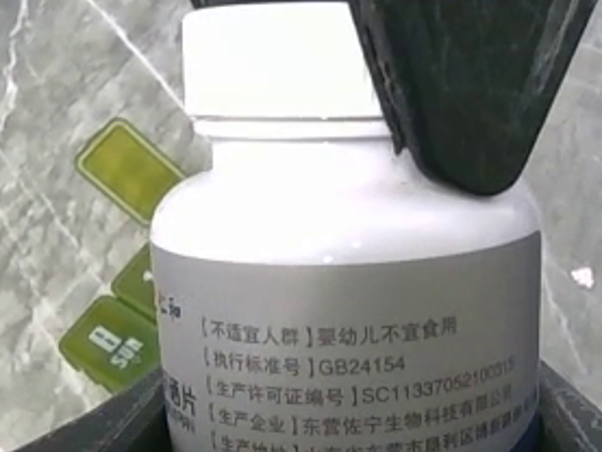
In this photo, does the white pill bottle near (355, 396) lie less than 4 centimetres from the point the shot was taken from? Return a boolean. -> false
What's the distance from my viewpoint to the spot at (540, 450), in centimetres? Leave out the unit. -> 10.9
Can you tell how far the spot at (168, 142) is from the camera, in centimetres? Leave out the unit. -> 40.0
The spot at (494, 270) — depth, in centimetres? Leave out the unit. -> 9.1
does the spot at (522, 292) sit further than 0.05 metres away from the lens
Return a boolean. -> true
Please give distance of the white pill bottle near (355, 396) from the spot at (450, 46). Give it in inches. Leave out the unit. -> 1.5
